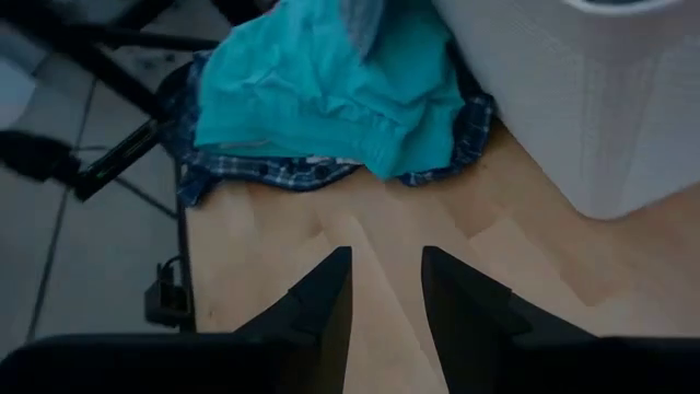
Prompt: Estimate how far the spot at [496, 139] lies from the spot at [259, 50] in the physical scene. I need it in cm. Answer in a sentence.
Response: The vector from the spot at [259, 50] to the spot at [496, 139] has a length of 31.0 cm.

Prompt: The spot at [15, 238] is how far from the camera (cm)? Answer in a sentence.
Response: In this image, the depth of the spot at [15, 238] is roughly 265.9 cm.

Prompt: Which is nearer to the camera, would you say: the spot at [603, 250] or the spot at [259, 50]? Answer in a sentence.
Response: Of the spot at [603, 250] and the spot at [259, 50], the camera is closer to the spot at [603, 250].

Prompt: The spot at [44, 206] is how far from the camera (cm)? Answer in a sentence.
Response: Looking through the camera, the spot at [44, 206] is about 272.9 cm away.

